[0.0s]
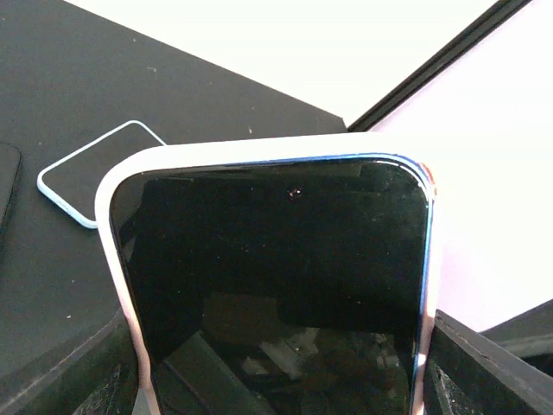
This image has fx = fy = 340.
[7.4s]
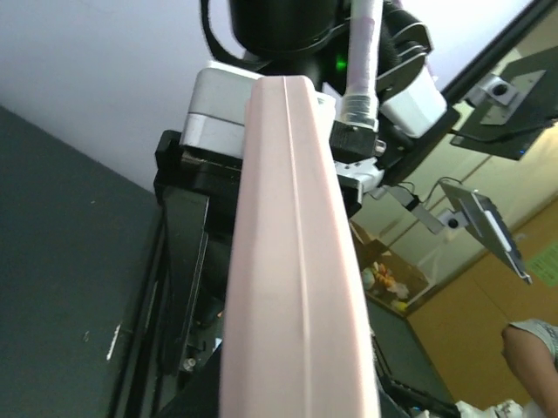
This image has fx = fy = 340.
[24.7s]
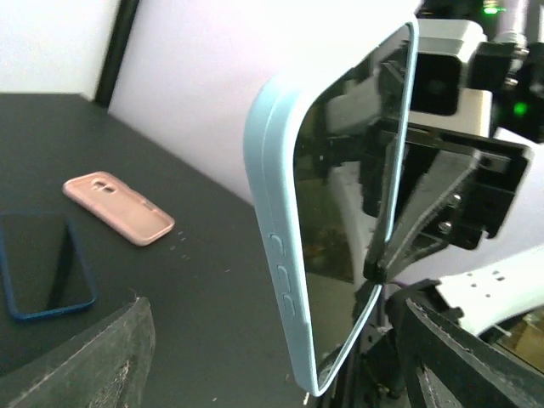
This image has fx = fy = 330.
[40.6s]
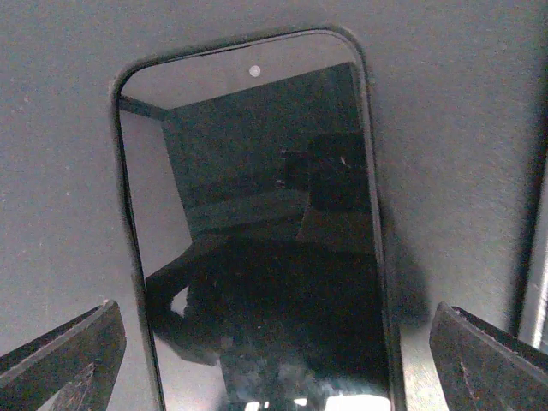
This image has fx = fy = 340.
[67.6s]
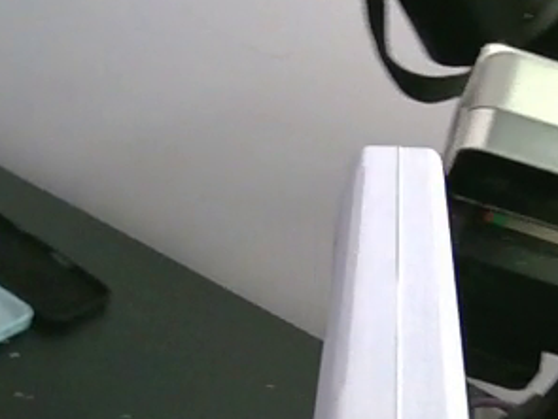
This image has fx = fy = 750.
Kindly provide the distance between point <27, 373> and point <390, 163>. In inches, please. Around 17.6 inches.
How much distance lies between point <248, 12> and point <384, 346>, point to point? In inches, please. Around 26.1 inches.
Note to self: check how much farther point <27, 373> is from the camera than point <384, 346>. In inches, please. Around 16.6 inches.
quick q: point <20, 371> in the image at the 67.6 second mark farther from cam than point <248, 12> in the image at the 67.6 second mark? No.
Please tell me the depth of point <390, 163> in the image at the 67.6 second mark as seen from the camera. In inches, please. Around 3.9 inches.
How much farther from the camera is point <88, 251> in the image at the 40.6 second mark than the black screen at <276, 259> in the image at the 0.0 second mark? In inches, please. 1.3 inches.
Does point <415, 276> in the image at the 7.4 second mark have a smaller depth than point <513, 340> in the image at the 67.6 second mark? No.
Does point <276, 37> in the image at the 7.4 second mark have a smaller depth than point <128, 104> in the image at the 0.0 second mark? Yes.
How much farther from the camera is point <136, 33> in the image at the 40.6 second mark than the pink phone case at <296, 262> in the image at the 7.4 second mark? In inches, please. 1.7 inches.
